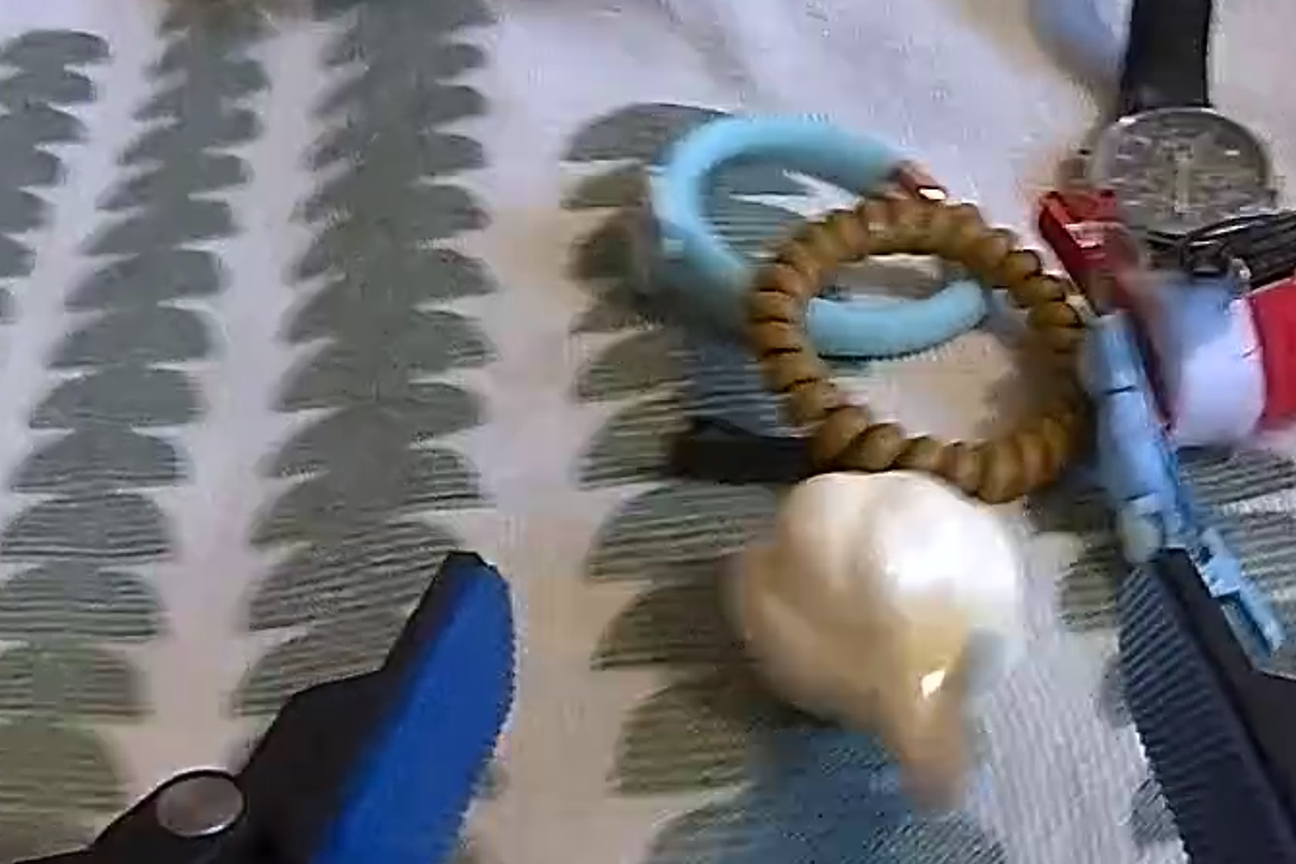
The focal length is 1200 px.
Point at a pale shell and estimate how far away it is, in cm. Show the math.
Position in the image: (888, 600)
Opposite edges: (817, 717), (974, 499)
Size in the image = √((974 - 817)² + (717 - 499)²) = 269 px
Physical size ≈ 3.1 cm
Depth = focal length · physical size / size in the image = 1200 · 3.1 / 269 = 13.8 cm
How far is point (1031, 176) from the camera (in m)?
0.228
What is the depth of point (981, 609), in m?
0.134
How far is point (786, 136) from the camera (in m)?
0.227
